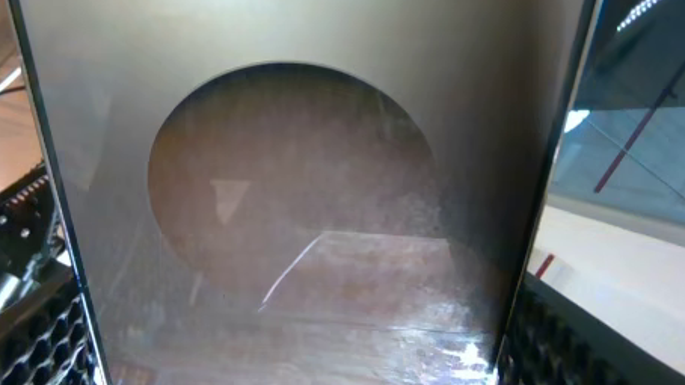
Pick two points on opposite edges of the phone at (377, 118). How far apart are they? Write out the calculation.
Real span ~ 7.8 cm
Edges: (36, 118), (563, 118)
Span in the image = 563 - 36 = 527 px
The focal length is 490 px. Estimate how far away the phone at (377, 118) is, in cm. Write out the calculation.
Depth = focal length * real span / span in the image = 490 * 7.8 / 527 = 7.3 cm
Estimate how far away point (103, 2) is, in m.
0.067
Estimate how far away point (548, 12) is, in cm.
6.5
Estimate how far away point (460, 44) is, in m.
0.067
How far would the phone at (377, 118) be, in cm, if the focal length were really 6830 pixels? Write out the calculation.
Depth = focal length * real span / span in the image = 6830 * 7.8 / 527 = 101.1 cm
